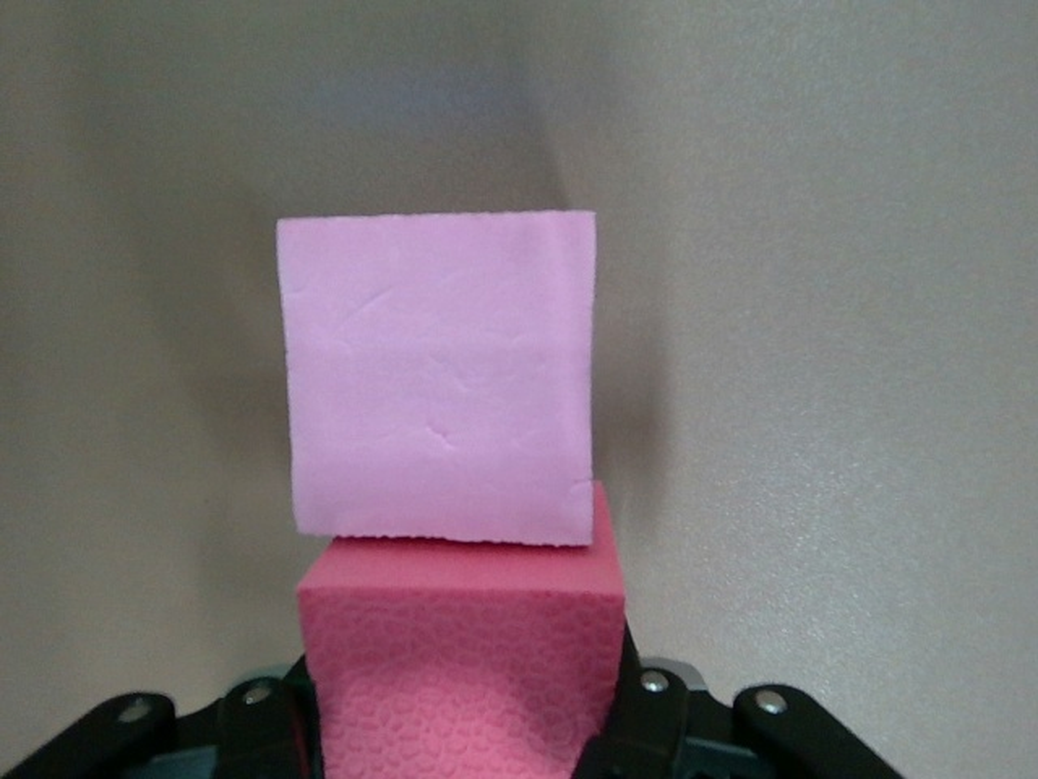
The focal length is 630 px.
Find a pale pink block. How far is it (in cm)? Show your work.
Pixel: (438, 328)
Edges: (436, 215), (436, 536)
Size in pixels = 536 - 215 = 321 px
Physical size ≈ 6.2 cm
Distance = focal length * physical size / size in pixels = 630 * 6.2 / 321 = 12.2 cm
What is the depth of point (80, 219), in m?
0.192
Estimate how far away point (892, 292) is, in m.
0.161
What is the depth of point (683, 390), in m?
0.173
